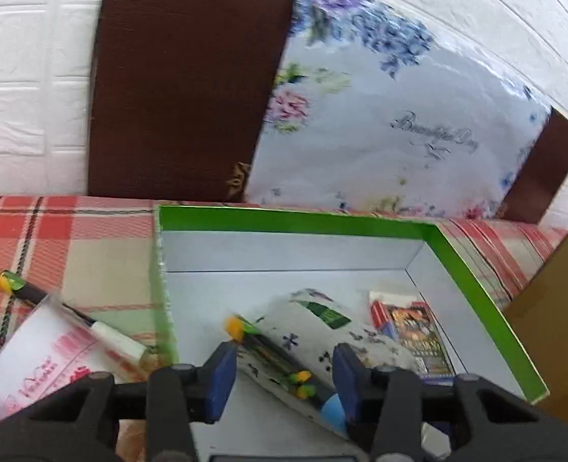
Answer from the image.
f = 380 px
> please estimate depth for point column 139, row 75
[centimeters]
roughly 30.1 centimeters
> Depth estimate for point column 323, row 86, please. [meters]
roughly 0.360 meters
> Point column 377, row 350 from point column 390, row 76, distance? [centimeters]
roughly 29.1 centimeters
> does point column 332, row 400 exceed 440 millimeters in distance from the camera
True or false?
false
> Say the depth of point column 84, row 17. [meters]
roughly 0.258 meters
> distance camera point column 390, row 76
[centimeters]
roughly 37.7 centimeters
